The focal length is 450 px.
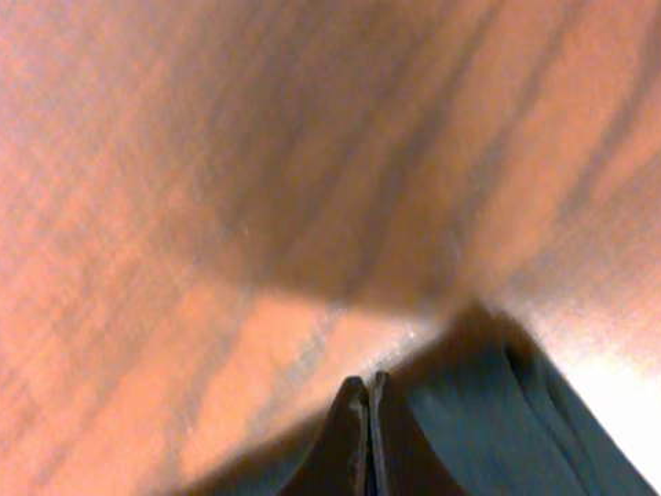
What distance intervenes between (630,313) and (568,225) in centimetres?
2.8

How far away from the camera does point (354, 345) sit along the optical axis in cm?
13.2

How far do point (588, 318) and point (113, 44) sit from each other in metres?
0.162

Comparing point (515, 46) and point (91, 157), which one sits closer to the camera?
point (515, 46)

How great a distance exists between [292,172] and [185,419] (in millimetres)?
89

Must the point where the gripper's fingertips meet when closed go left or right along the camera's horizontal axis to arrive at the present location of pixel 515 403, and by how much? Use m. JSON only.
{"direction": "right", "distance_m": 0.045}

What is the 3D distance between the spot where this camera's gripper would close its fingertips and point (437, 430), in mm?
45

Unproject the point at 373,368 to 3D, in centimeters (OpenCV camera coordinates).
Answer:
(1.3, 3.6, 13.1)

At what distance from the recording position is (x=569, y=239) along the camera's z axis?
11.3 centimetres

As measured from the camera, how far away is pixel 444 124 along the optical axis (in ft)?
0.390

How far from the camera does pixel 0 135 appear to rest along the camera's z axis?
159mm

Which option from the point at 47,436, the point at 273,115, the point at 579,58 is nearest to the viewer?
the point at 579,58

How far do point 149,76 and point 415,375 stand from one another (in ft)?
0.397

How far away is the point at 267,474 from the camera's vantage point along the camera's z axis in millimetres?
145

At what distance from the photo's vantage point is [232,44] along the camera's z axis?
0.133 metres

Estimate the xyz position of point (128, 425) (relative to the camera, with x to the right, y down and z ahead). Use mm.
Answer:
(-68, 60, 157)

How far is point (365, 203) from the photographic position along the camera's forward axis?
0.127m

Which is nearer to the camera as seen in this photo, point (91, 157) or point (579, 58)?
point (579, 58)

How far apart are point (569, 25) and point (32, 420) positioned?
21.4 centimetres

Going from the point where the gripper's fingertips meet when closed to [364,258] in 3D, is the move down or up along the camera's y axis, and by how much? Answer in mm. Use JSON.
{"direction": "up", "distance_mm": 31}

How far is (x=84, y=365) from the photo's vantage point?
0.523ft

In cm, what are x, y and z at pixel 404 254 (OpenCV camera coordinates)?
(2.1, 0.2, 12.5)

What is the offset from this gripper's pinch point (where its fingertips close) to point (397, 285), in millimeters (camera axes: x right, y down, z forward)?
(12, -24, 32)

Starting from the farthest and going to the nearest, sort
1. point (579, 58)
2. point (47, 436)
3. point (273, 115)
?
point (47, 436), point (273, 115), point (579, 58)

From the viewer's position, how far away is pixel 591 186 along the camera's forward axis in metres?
0.110
